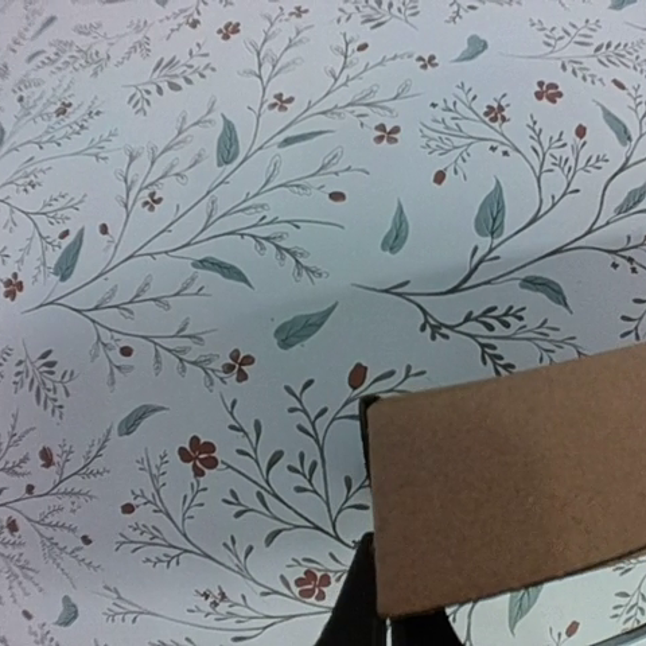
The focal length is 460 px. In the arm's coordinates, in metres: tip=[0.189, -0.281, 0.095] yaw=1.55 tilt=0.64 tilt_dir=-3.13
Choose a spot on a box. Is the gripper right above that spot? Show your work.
Box: pixel (594, 458)
Going straight down, the gripper lands at: (388, 553)
Error right in the image ≈ 0.039 m
Error up in the image ≈ 0.023 m
Image right, in the arm's axes = (cos(yaw), sin(yaw)) = (cos(1.55), sin(1.55)) = (0.021, 1.000)
Image up, in the arm's axes = (-sin(yaw), cos(yaw)) = (-1.000, 0.021)
Move = error right * image right + error up * image up = 0.039 * (0.021, 1.000) + 0.023 * (-1.000, 0.021) = (-0.022, 0.039) m
New position = tip + move = (0.189, -0.281) + (-0.022, 0.039) = (0.167, -0.242) m
Distance to move = sqrt((-0.022)^2 + 0.039^2) = 0.045 m
Lined up (within 0.02 m)? 0.045 >= 0.02, so no
